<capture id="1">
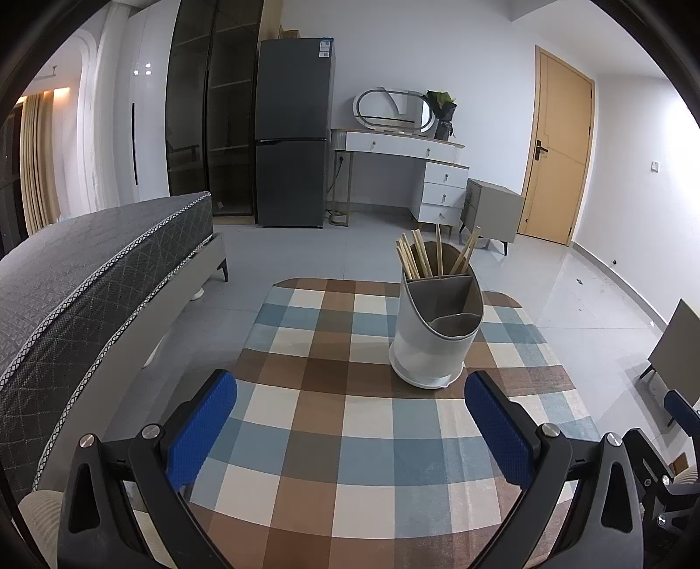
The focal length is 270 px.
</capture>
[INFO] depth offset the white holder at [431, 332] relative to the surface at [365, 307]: -22 cm
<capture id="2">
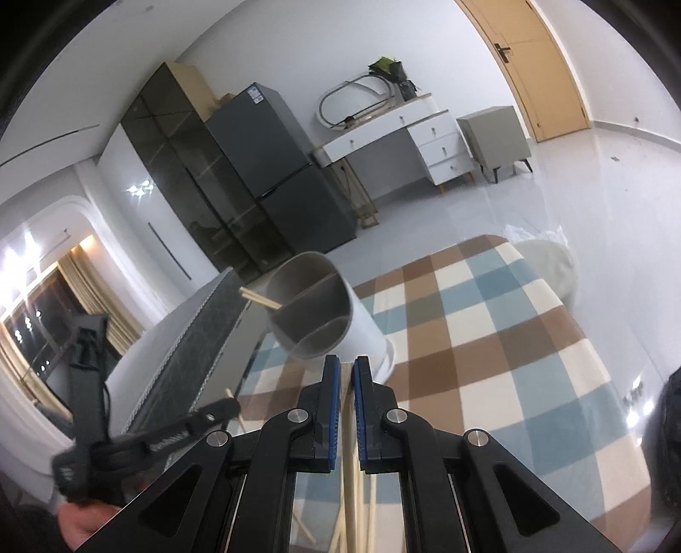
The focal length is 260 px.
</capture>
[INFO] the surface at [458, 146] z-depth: 151 cm
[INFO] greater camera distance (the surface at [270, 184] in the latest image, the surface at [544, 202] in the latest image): The surface at [270, 184] in the latest image
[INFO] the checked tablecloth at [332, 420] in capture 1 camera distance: 31 cm
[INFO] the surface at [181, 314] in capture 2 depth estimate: 112 cm
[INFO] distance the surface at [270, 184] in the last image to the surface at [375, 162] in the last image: 95 cm
